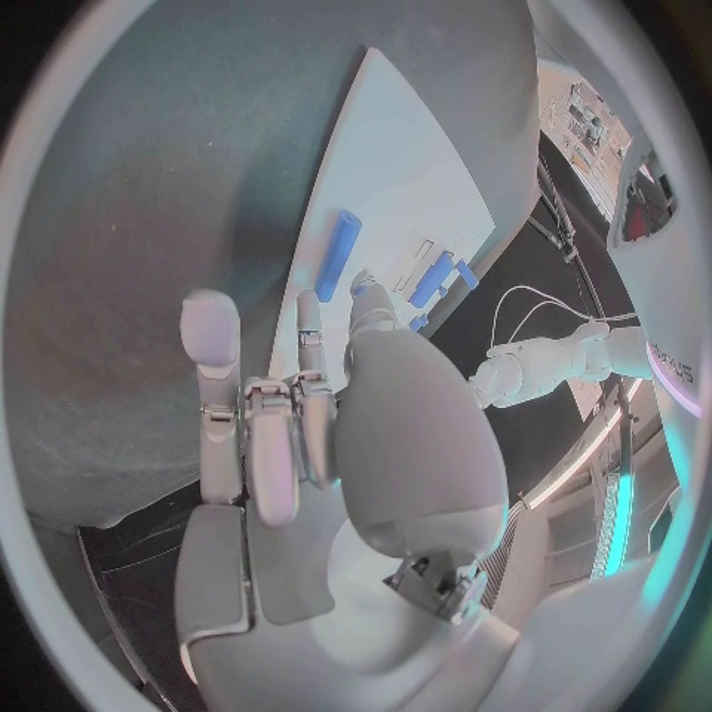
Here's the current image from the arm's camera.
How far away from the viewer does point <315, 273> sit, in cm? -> 13.1 cm
